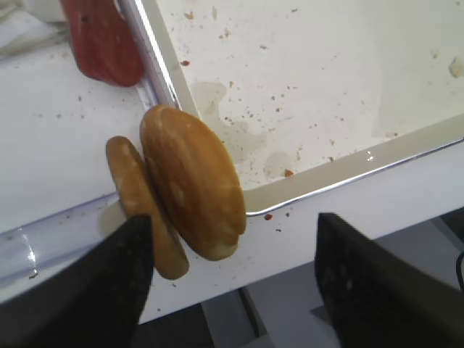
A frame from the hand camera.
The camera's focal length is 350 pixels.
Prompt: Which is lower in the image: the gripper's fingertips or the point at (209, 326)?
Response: The point at (209, 326).

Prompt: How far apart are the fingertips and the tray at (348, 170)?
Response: Approximately 145 mm.

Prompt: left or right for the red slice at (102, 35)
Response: Left.

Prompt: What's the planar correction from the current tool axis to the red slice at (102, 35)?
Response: Left 67 mm and up 61 mm.

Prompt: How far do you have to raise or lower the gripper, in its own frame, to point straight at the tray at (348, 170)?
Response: Down 27 mm.

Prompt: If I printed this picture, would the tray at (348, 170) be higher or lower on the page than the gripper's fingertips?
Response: Higher.

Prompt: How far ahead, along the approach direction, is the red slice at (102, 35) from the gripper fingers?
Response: Approximately 92 mm.

